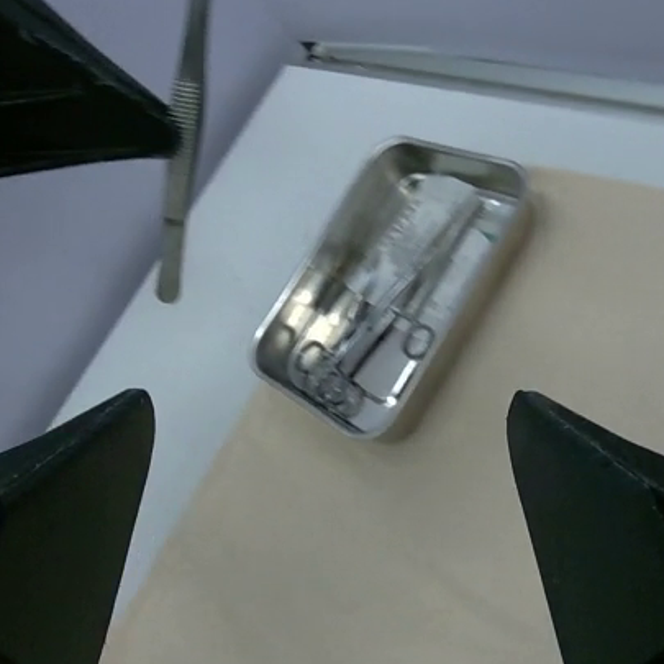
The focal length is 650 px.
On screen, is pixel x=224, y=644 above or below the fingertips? below
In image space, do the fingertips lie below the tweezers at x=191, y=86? yes
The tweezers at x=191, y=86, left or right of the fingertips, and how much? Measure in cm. left: 4.7
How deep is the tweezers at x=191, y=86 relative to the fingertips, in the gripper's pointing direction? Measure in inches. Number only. 5.0
